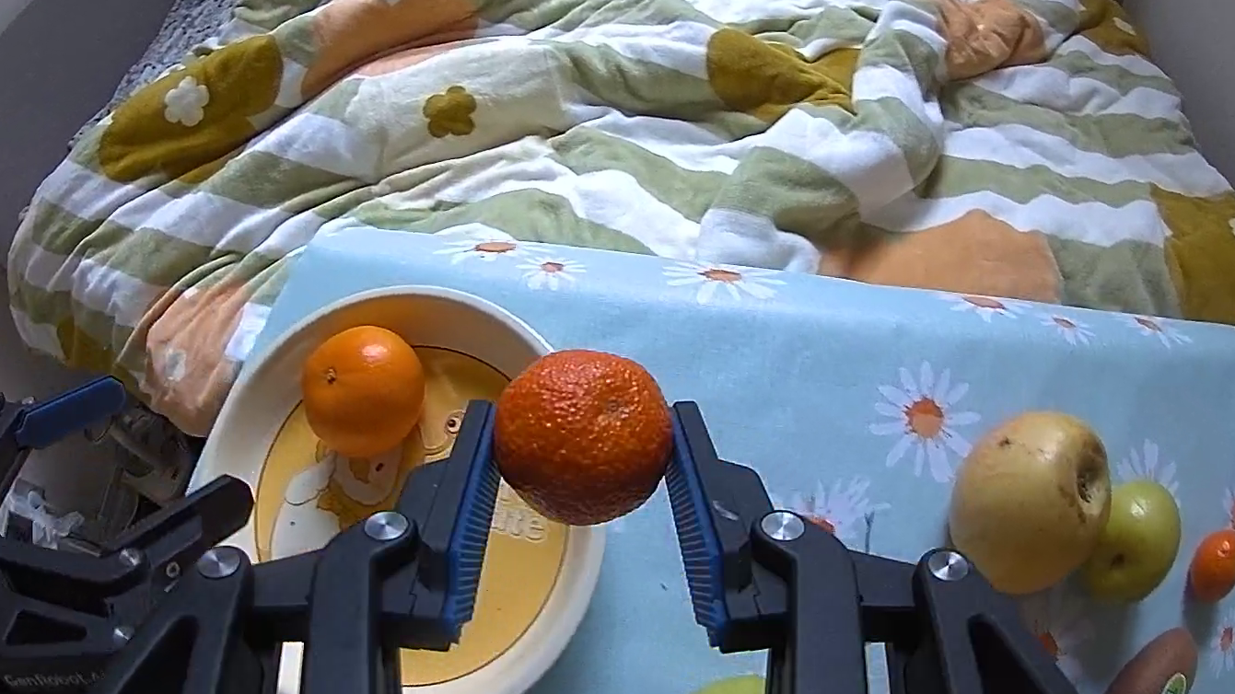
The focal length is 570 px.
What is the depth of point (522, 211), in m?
0.51
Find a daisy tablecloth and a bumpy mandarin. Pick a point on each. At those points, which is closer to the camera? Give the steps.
Daisy tablecloth: pixel (808, 349), depth ≈ 24.0 cm
Bumpy mandarin: pixel (582, 436), depth ≈ 9.9 cm
Depths: 9.9 < 24.0
Closer: bumpy mandarin
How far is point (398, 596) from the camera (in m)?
0.06
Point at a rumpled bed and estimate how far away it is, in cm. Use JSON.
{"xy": [577, 63], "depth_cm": 61.1}
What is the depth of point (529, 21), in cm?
71.8
